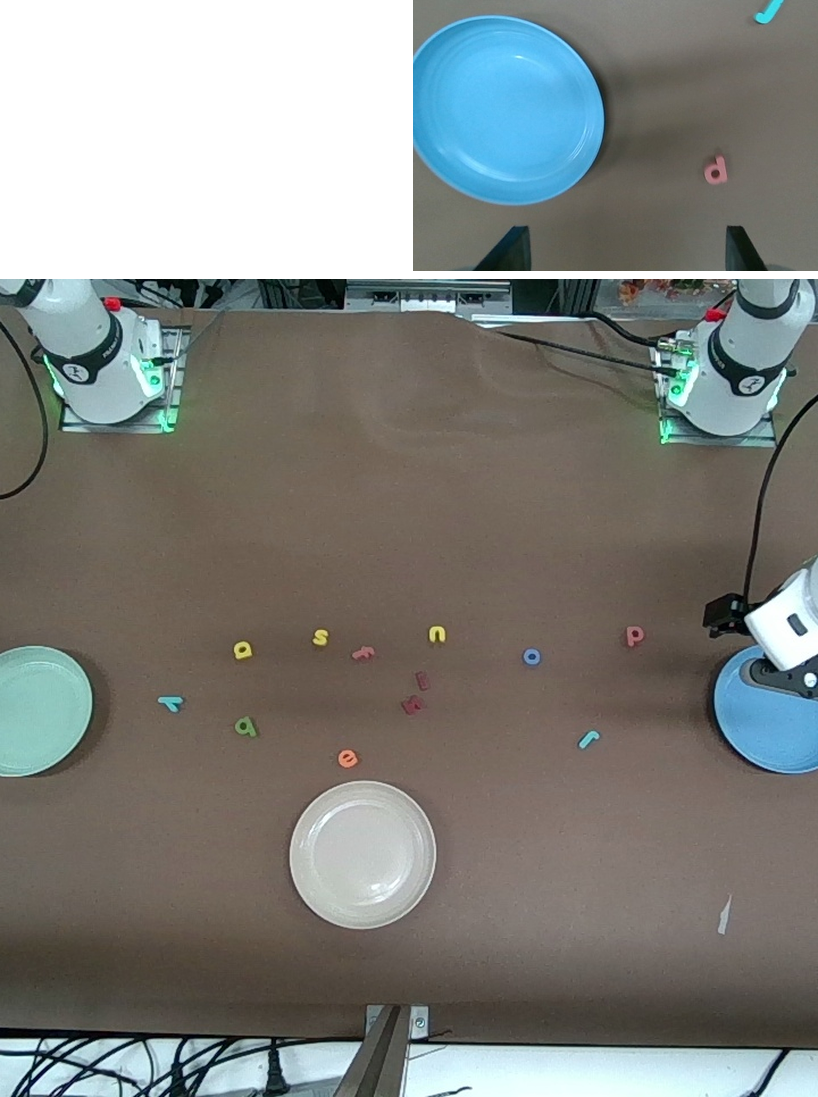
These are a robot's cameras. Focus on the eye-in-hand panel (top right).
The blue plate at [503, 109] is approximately 19.7 cm in width.
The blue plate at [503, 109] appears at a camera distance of 34.8 cm.
